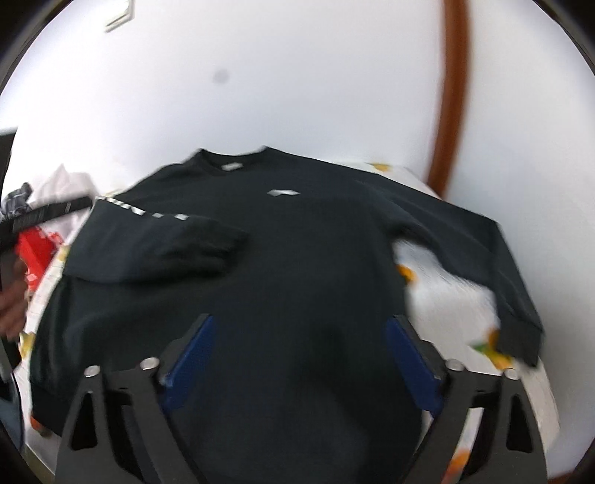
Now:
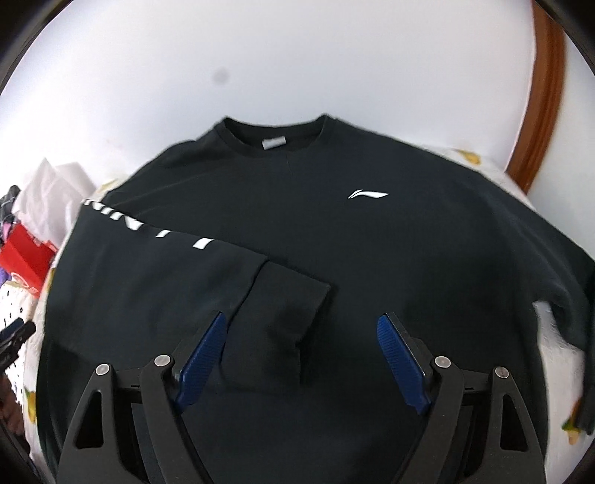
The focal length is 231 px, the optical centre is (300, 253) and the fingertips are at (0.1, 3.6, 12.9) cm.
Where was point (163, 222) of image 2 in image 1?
[157, 210]
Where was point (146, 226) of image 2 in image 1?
[146, 212]
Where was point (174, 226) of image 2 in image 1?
[164, 212]
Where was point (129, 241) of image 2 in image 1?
[135, 219]
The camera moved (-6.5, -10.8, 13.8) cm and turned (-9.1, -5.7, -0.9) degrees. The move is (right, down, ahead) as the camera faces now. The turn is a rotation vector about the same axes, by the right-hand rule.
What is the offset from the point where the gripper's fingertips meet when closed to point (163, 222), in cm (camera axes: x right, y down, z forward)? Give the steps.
Match in image 1: (157, 210)
Lens distortion: too large to triangulate
Estimated depth ≈ 23.2 cm
Right of the camera ≈ -16.0 cm
Down from the camera ≈ -3.6 cm
Offset = (right, down, depth) − fingertips = (-16.0, -3.6, 23.2) − (0.1, 3.6, 12.9) = (-16.1, -7.2, 10.3) cm
Between the fingers? no
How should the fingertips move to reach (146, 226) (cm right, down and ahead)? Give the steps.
Match in image 1: (146, 212)
Lens distortion: too large to triangulate
Estimated depth ≈ 23.0 cm
Right of the camera ≈ -18.5 cm
Down from the camera ≈ -3.2 cm
Offset = (right, down, depth) − fingertips = (-18.5, -3.2, 23.0) − (0.1, 3.6, 12.9) = (-18.6, -6.8, 10.1) cm
Between the fingers? no
